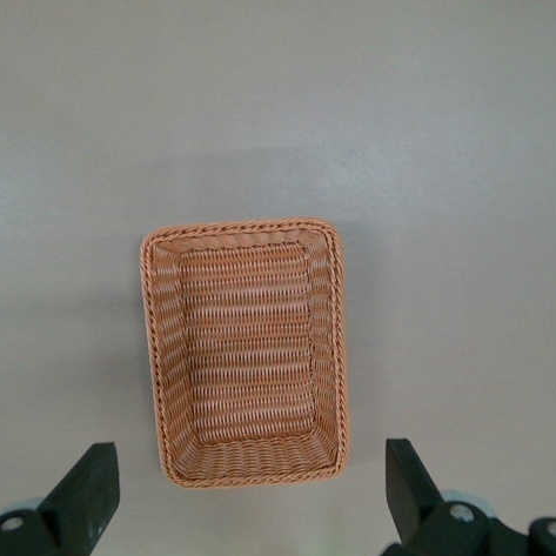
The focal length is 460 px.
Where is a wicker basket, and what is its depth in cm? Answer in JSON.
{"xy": [245, 295], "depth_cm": 61.2}
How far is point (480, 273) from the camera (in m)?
0.613
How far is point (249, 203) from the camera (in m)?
0.599
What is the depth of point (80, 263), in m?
0.608
